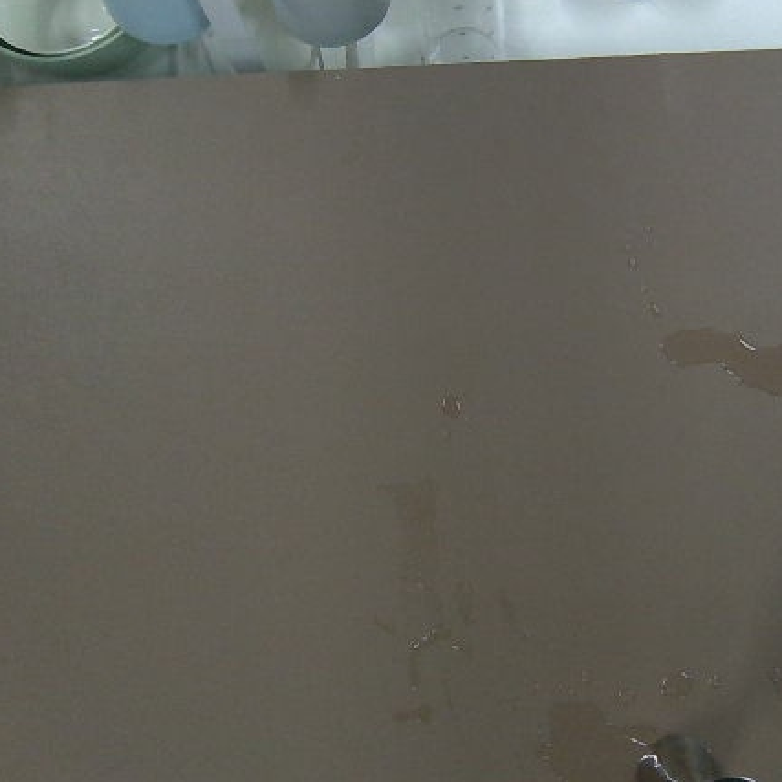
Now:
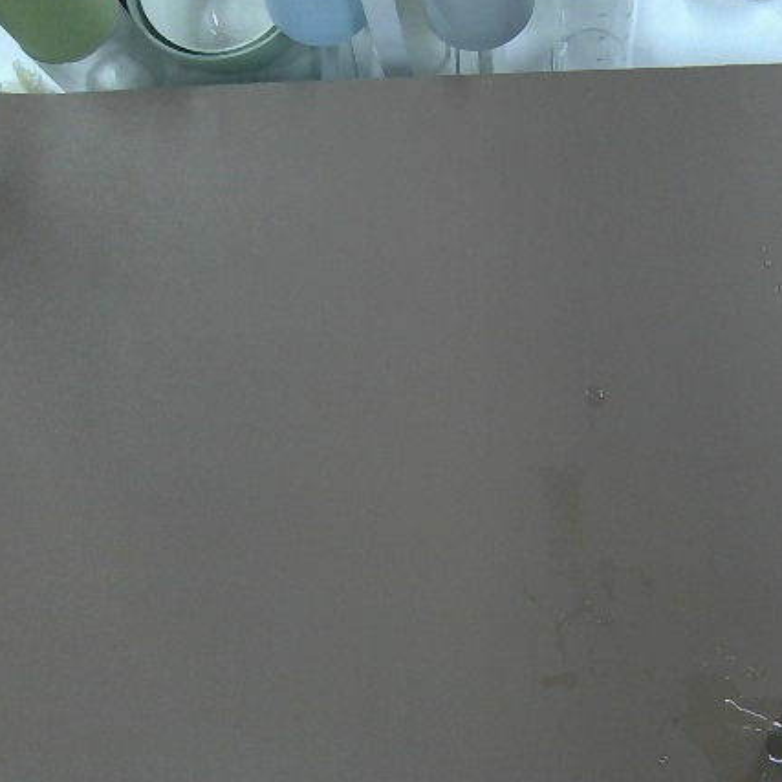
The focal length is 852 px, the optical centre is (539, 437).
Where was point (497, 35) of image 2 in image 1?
[352, 32]
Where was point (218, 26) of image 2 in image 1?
[68, 28]
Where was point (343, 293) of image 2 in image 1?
[179, 302]
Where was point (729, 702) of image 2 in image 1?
[597, 731]
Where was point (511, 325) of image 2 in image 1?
[361, 332]
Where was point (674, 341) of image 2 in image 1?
[535, 345]
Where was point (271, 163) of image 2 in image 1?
[103, 166]
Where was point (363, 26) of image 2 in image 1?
[208, 24]
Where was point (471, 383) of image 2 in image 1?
[317, 395]
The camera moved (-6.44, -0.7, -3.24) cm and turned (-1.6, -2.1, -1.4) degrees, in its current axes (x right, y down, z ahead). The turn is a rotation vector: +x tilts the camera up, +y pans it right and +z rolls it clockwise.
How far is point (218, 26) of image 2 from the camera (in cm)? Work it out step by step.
Same point in image 1: (68, 28)
Lens distortion: small
With the camera's turn undone = (68, 28) rotated by (1.6, 2.1, 1.4) degrees = (112, -4)
Shift in x = 112 − 218 = -106 px
Pixels from centre = 112 − 539 = -427 px
Depth = (focal length × move right − pixels from centre × move ahead) / shift = (852 × (-6.44) − (-427) × (-3.24)) / (-106) = (-5486.88 − 1383.48) / (-106) = -6870.36 / (-106) = 64.8 cm
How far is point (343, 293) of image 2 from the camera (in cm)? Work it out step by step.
Same point in image 1: (179, 302)
Lens distortion: small
With the camera's turn undone = (179, 302) rotated by (1.6, 2.1, 1.4) degrees = (217, 271)
Shift in x = 217 − 343 = -126 px
Pixels from centre = 217 − 539 = -322 px
Depth = (focal length × move right − pixels from centre × move ahead) / shift = (852 × (-6.44) − (-322) × (-3.24)) / (-126) = (-5486.88 − 1043.28) / (-126) = -6530.16 / (-126) = 51.8 cm
